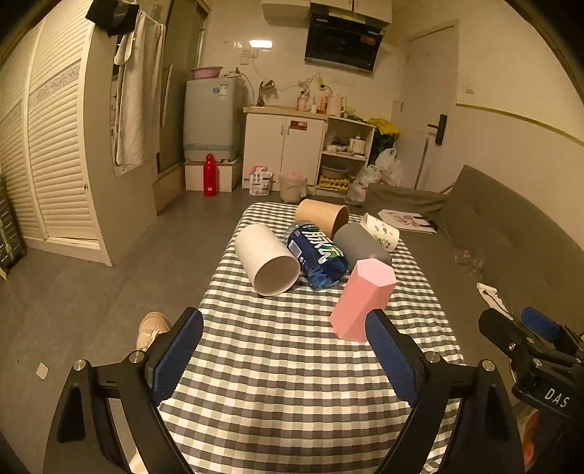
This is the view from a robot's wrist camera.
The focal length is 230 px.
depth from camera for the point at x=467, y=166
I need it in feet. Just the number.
3.1
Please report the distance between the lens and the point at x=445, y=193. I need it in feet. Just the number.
4.0
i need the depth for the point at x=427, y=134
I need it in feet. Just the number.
4.6
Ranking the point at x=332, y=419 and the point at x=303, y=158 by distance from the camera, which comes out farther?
point at x=303, y=158
